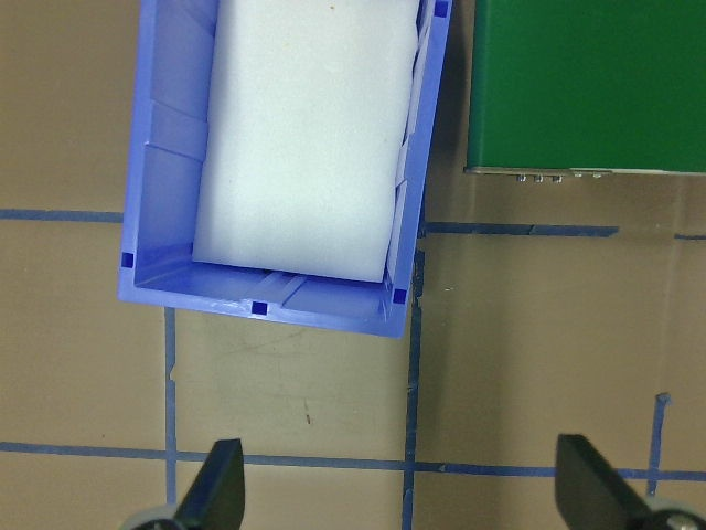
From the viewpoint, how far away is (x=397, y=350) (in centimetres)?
49.5

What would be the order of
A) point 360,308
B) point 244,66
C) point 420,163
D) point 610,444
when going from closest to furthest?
point 420,163
point 360,308
point 244,66
point 610,444

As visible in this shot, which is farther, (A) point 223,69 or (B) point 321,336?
(B) point 321,336

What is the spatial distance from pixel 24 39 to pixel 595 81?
50.8cm

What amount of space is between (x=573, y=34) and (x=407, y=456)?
0.402 metres

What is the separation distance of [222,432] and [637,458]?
0.410m

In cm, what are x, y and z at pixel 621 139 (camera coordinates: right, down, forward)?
(20.5, -9.7, 39.5)

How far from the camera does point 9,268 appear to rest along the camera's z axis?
0.504 m

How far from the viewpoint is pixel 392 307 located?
0.357m

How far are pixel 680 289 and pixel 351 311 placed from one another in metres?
0.322

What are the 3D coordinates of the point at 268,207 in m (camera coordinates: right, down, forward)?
(-0.078, -0.052, 0.451)

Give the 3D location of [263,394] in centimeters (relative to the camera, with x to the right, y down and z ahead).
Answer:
(-9.4, 12.8, 50.7)

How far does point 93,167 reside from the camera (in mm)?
488

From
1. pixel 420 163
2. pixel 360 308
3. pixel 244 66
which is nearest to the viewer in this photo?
pixel 420 163

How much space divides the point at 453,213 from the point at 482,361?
0.145 m

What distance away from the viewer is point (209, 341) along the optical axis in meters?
0.503

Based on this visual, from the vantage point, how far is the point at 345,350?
498 mm

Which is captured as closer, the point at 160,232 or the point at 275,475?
the point at 160,232

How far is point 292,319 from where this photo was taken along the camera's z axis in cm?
35.7

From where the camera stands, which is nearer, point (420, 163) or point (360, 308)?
point (420, 163)

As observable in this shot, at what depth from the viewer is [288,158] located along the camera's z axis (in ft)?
1.463

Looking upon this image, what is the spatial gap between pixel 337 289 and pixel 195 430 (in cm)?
22.1

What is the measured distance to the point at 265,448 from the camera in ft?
1.687
